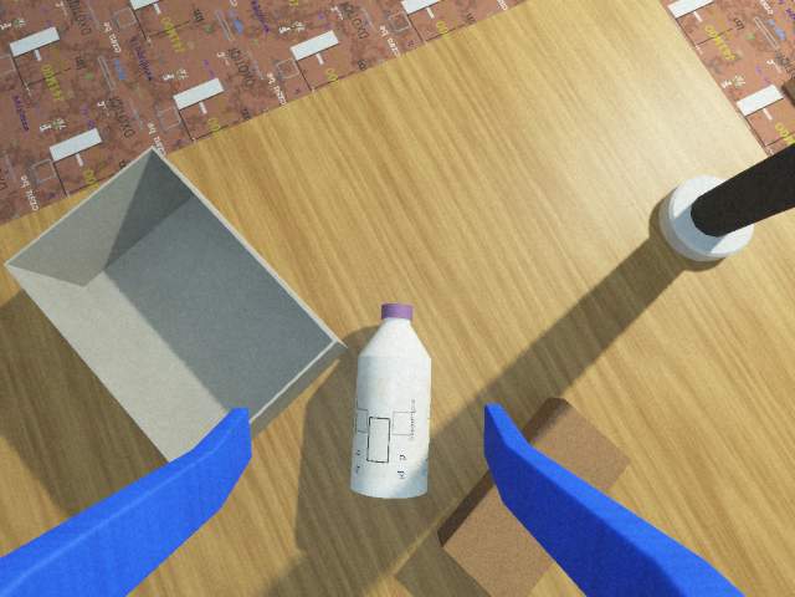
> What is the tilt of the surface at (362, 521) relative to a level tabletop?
0 deg
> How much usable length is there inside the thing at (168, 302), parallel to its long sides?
232 mm
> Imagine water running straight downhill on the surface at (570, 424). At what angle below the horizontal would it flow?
0 deg
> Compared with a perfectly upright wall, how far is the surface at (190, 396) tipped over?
89 deg
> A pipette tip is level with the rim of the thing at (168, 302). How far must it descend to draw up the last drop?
89 mm
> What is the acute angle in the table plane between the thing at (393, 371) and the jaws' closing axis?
86 deg
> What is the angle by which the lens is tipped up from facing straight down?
11 deg
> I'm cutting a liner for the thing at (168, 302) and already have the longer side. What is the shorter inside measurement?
149 mm
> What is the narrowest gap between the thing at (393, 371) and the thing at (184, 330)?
16 mm
